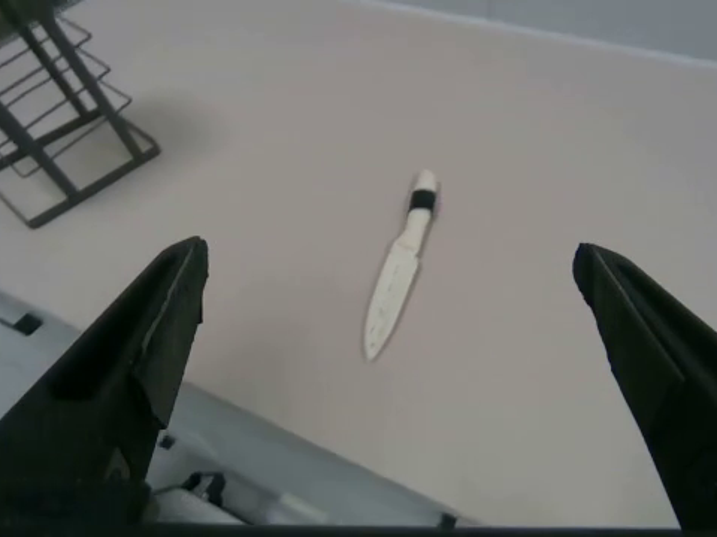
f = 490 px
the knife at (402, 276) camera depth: 41.9 centimetres
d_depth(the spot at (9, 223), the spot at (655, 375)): 38.7 centimetres
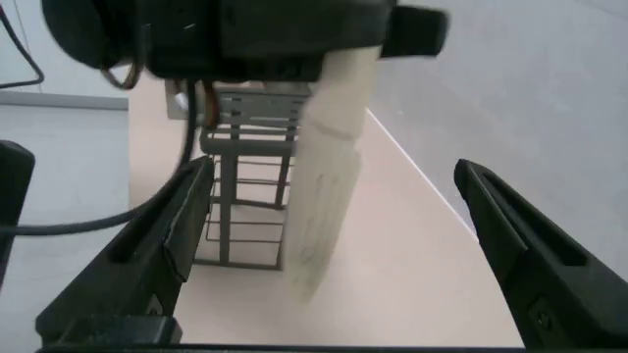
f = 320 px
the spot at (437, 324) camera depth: 48.3 centimetres
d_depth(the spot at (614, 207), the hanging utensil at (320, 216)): 27.7 centimetres
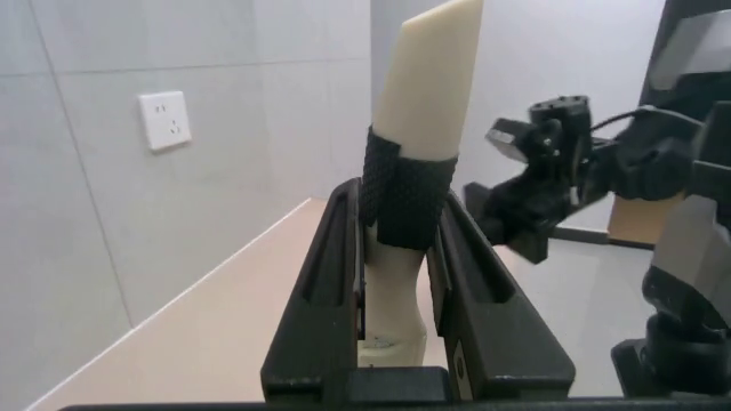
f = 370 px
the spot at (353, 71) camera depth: 145.9 centimetres
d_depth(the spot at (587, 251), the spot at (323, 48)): 143.3 centimetres
